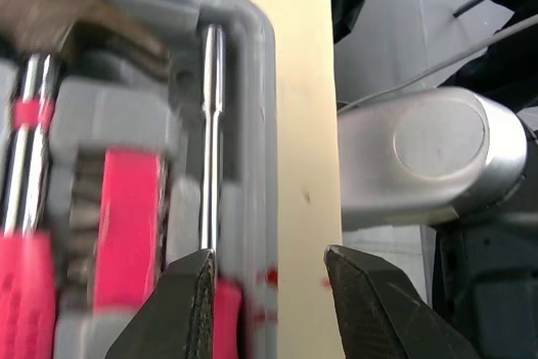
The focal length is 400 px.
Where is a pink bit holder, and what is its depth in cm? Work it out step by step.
Location: (126, 221)
Edge pixels: (123, 307), (133, 151)
Apparent span = √((133 − 123)² + (307 − 151)²) = 156 px
True span ≈ 4.5 cm
Depth = focal length × true span ÷ apparent span = 400 × 4.5 ÷ 156 = 11.5 cm
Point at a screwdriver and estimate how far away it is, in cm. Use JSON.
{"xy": [211, 140], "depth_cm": 12.9}
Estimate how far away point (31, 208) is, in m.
0.107
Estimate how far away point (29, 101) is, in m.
0.112
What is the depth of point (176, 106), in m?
0.133
